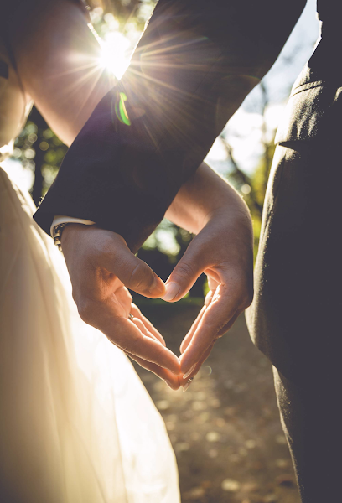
Operator: How far back from the lens is the shirt cuff at (69, 221)? Roughly is fine.
Robot: 33 cm.
